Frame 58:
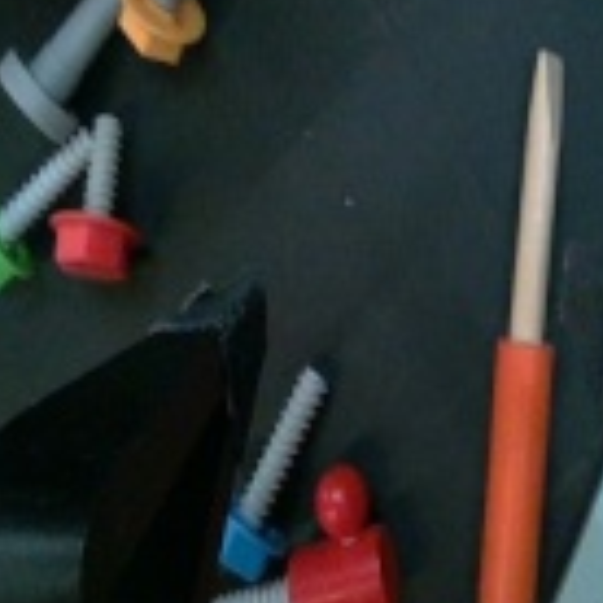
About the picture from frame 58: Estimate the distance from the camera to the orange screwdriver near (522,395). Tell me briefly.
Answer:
Roughly 9.3 inches from the viewpoint.
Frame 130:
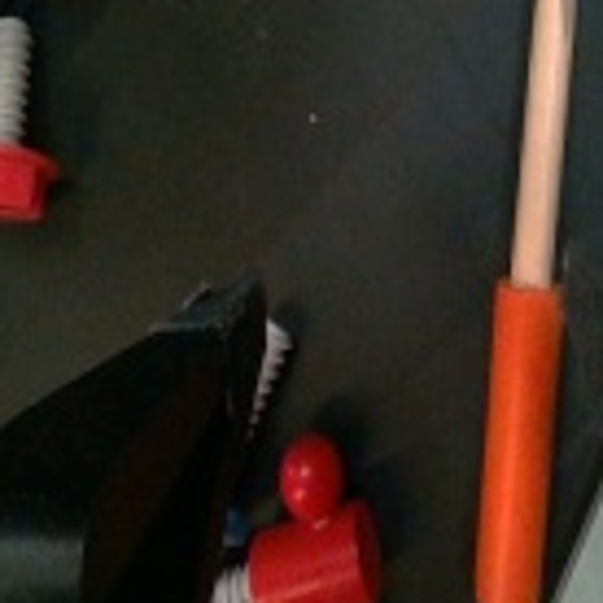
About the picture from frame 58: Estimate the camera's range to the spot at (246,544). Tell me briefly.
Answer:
The depth is 10.5 inches.
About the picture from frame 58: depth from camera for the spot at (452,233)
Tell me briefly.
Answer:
It's 9.9 inches away.
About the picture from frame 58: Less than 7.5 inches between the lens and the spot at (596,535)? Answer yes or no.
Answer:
No.
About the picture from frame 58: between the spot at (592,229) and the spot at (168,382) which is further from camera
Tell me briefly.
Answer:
That would be the spot at (592,229).
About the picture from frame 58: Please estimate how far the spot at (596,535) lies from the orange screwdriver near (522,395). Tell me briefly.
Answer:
approx 1.8 inches
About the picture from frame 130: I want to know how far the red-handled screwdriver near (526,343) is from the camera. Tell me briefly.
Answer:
It's roughly 7.6 inches from the lens.
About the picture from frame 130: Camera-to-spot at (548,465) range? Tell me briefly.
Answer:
Approximately 7.9 inches.
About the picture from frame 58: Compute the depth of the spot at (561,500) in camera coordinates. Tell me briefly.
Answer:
Roughly 9.7 inches.
